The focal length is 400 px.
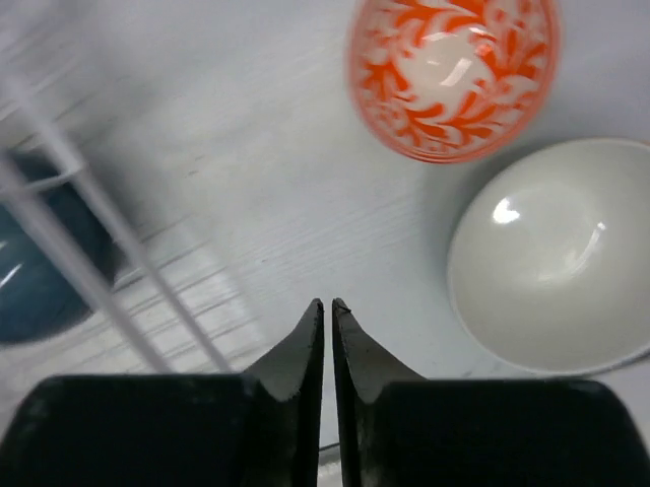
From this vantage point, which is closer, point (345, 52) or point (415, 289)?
point (345, 52)

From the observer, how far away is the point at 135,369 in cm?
38.4

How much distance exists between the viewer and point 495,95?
24.8 cm

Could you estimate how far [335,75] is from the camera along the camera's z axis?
0.907 ft

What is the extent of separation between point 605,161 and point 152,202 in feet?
1.06

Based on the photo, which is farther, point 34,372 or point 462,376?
point 34,372

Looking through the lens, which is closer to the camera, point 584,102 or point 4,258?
point 4,258

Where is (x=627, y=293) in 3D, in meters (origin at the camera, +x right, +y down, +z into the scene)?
(0.203, 0.030, 0.273)

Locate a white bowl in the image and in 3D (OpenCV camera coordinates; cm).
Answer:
(559, 254), at (17.4, 0.3, 30.5)

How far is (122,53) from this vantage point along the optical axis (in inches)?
11.10

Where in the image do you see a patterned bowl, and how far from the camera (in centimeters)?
[452, 76], 25.7 centimeters

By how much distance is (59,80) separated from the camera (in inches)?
11.43

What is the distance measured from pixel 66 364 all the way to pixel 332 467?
0.931 feet

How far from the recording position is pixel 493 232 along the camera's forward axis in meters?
0.30

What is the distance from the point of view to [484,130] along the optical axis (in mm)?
241

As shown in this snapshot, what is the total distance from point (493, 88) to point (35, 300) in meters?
0.33

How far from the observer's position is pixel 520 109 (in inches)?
9.01

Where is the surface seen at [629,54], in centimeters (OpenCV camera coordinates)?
(19.4, -12.8, 25.8)

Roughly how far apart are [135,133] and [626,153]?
0.33m
